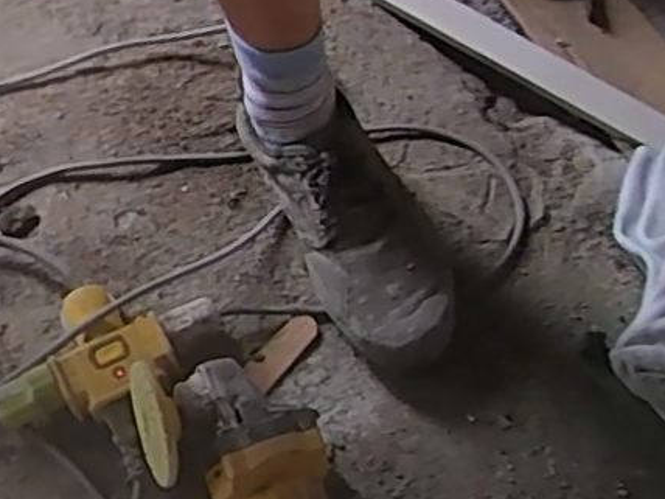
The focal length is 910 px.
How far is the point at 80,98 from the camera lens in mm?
768

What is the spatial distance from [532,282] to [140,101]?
35.4 centimetres

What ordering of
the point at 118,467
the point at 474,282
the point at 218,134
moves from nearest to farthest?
the point at 118,467, the point at 474,282, the point at 218,134

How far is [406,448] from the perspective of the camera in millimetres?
615

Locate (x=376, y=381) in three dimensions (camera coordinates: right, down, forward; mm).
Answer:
(31, 93, 638)

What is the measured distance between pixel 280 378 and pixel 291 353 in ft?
0.065

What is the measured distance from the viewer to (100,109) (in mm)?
762

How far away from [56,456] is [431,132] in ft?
1.215

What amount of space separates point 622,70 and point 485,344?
0.321m

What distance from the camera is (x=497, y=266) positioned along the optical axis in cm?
67.9

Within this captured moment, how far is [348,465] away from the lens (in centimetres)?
61.3

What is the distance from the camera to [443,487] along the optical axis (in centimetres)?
60.0

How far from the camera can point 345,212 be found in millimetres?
621

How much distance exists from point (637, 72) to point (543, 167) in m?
0.145

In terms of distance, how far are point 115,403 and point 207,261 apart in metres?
0.137

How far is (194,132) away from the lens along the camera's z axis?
2.457ft

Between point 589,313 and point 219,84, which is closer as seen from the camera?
point 589,313

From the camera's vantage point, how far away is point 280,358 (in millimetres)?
655

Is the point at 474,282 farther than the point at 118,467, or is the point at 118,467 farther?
the point at 474,282

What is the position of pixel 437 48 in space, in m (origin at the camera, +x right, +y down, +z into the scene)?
(0.091, -0.174, 0.792)

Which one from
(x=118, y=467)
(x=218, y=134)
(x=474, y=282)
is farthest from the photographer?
(x=218, y=134)

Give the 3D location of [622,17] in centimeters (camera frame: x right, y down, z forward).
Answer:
(25.3, -20.2, 79.2)

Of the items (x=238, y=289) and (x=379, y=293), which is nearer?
(x=379, y=293)
